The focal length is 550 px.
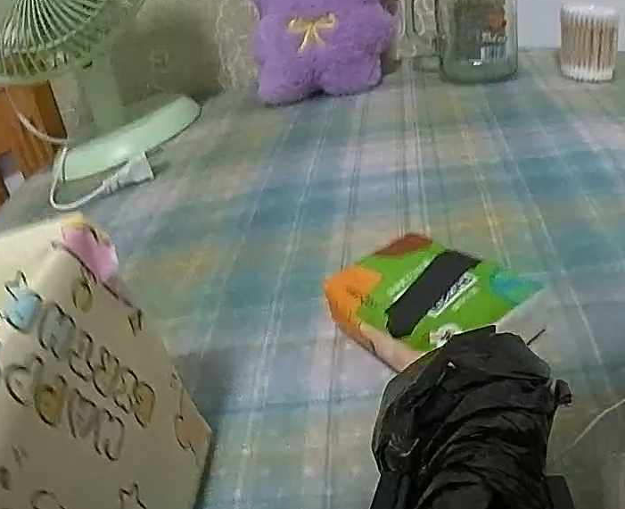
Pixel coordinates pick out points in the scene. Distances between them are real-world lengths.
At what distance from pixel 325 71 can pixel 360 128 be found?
0.350ft

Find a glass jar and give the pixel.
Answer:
(473, 7)

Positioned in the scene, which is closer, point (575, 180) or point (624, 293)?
point (624, 293)

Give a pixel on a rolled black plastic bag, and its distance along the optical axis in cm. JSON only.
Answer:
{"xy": [461, 481], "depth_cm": 8.5}

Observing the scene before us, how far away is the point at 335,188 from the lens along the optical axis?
340mm

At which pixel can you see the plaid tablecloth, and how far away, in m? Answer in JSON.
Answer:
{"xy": [505, 168], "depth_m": 0.321}

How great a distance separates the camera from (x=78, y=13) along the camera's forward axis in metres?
0.407

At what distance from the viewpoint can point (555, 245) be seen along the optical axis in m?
0.244

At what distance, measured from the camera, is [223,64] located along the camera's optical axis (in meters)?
0.617

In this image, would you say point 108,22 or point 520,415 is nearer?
point 520,415

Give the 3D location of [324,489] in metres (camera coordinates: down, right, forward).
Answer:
(0.075, 0.002, 0.166)

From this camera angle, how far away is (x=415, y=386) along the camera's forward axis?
11.6 cm

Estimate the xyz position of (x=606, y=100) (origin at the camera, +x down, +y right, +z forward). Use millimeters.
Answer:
(-138, 234, 400)

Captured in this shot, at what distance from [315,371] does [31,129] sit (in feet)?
1.883

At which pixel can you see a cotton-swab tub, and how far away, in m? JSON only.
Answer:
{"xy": [588, 42], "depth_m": 0.431}

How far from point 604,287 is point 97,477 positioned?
205mm

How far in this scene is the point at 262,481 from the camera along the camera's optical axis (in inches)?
6.90

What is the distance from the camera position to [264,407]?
203 millimetres

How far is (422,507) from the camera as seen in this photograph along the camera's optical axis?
0.085 meters

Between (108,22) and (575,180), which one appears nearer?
(575,180)

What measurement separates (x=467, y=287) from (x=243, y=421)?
0.097m

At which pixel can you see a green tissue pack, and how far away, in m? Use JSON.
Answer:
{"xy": [434, 295], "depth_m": 0.196}
